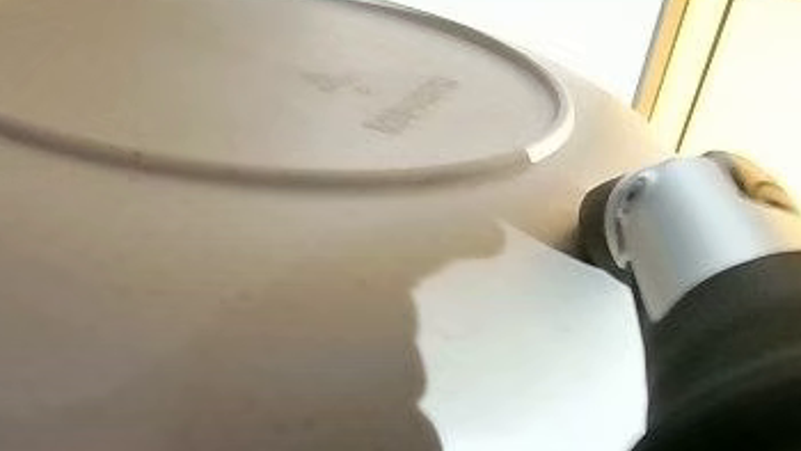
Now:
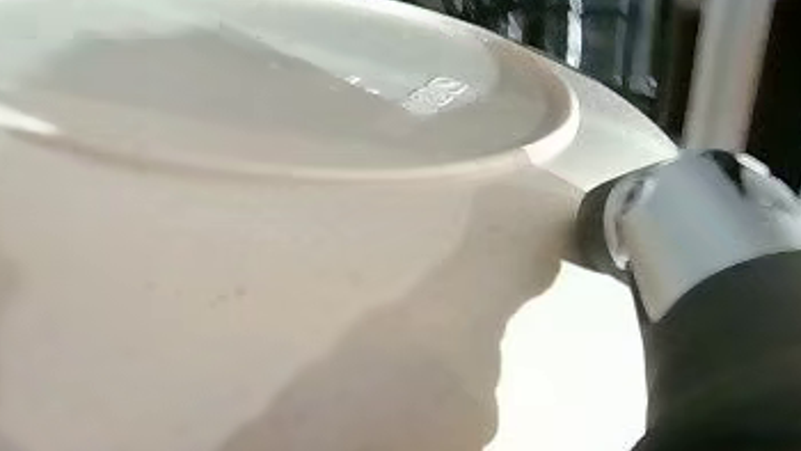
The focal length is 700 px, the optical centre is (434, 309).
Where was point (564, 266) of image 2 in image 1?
moved
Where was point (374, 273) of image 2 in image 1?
moved
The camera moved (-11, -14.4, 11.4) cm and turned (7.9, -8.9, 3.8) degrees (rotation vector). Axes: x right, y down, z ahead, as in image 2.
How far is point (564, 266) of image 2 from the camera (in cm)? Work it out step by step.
Match in image 1: it moved, so can't triangulate
Depth by eye ≈ 10.6 cm
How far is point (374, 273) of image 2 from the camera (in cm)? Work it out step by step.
Match in image 1: it moved, so can't triangulate
Depth by eye ≈ 9.5 cm
